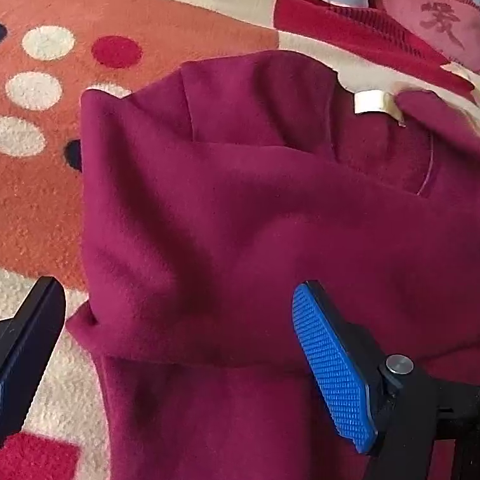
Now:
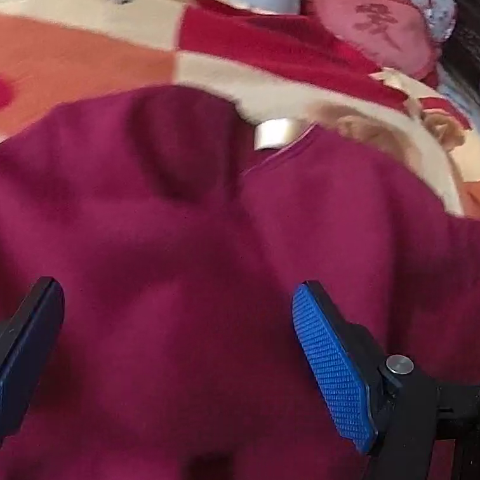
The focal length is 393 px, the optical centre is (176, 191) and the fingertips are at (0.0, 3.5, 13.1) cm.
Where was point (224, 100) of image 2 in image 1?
[329, 68]
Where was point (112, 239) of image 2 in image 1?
[241, 177]
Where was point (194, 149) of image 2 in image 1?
[306, 108]
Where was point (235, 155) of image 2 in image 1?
[336, 119]
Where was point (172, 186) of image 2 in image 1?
[289, 137]
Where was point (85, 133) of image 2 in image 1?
[216, 85]
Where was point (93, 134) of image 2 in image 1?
[223, 86]
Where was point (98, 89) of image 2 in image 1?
[216, 55]
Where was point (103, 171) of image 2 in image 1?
[233, 119]
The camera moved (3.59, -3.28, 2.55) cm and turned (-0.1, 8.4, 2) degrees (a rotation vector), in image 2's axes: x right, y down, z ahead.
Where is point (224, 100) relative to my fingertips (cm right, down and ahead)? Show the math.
Match in image 1: (329, 68)
Lens distortion: too large to triangulate
Depth by eye ≈ 24.6 cm
Right of the camera ≈ 3.1 cm
Down from the camera ≈ -5.9 cm
Offset = (right, down, depth) - fingertips = (3.1, -5.9, 24.6) - (0.0, 3.5, 13.1) = (3.1, -9.4, 11.5) cm
Between the fingers? no
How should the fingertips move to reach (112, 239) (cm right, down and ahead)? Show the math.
Match in image 1: (241, 177)
Lens distortion: small
Without the rotation = (241, 177) rotated by (0.1, -8.4, -2) degrees = (182, 175)
Disparity in x = 182 - 112 = 70 px
Pixels from centre = 182 - 176 = 6 px
Depth = (focal length × move right - pixels from centre × move ahead) / disparity = (393 × 3.59 - 6 × 2.55) / 70 = (1410.87 - 15.3) / 70 = 1395.57 / 70 = 19.9 cm
Right of the camera = (x - centre x) × depth / focal length = (112 - 176) × 19.9 / 393 = -3.2 cm
Down from the camera = (y - centre y) × depth / focal length = (239 - 191) × 19.9 / 393 = 2.4 cm
Offset = (right, down, depth) - fingertips = (-3.2, 2.4, 19.9) - (0.0, 3.5, 13.1) = (-3.2, -1.1, 6.8) cm
Between the fingers? no
